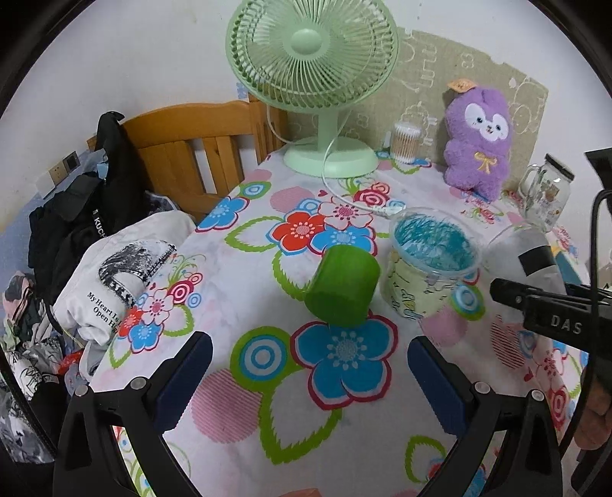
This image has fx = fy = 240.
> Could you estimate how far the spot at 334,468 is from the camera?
approx. 117 mm
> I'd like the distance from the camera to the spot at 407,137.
approx. 363 mm
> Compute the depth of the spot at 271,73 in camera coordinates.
approx. 216 mm
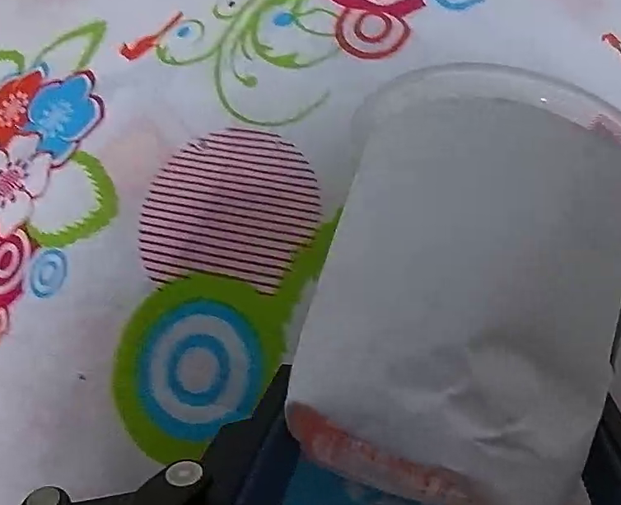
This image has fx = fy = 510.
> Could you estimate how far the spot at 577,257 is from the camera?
approx. 75 mm
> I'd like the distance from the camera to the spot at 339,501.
approx. 121 mm
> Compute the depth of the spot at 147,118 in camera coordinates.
approx. 174 mm
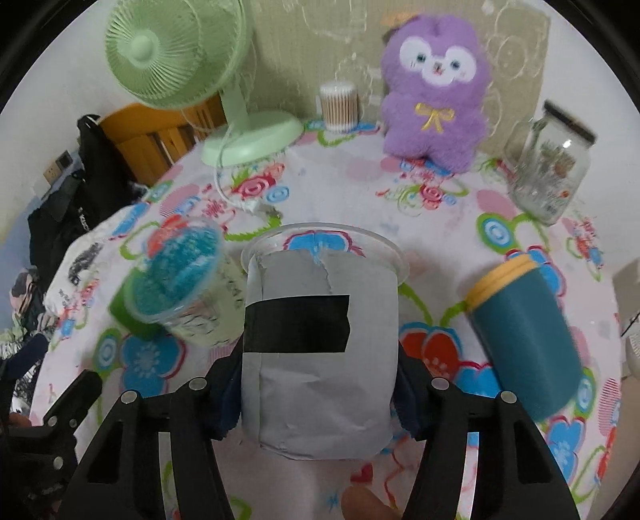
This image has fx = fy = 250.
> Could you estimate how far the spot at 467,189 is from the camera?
approx. 242 mm
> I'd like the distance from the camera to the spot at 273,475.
approx. 119 mm
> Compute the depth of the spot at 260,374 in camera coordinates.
approx. 74 mm
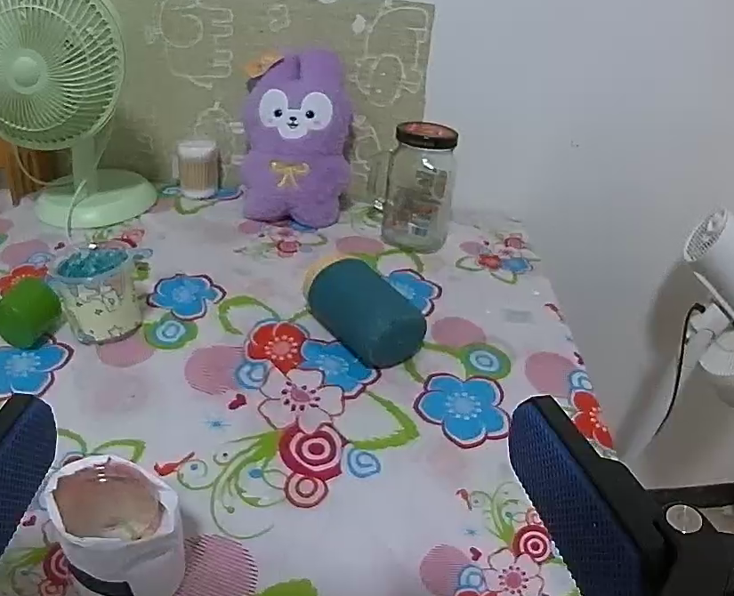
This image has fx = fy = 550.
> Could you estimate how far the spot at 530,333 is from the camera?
approx. 530 mm
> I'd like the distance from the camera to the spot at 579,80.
approx. 677 mm
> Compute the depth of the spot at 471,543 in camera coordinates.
approx. 321 mm
